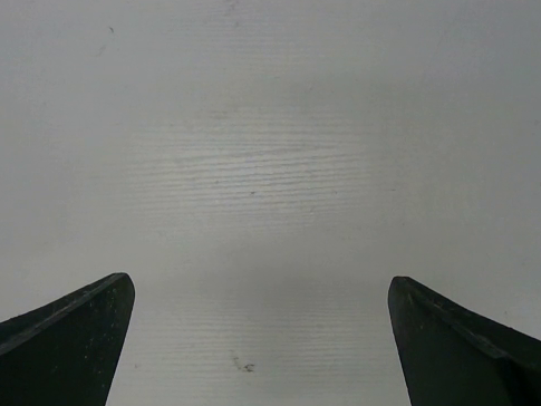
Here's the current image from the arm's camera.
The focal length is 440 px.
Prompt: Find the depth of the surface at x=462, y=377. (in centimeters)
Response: 9.1 centimeters or so.

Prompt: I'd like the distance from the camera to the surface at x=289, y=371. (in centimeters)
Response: 31.4 centimeters or so.

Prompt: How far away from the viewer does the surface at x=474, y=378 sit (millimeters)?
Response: It's about 85 millimeters away.

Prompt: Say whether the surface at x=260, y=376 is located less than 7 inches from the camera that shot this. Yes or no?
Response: no

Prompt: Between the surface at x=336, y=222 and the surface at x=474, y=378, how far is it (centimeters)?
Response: I'd say 23.3 centimeters.

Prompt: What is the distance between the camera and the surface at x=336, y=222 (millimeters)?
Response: Roughly 317 millimeters from the viewpoint.

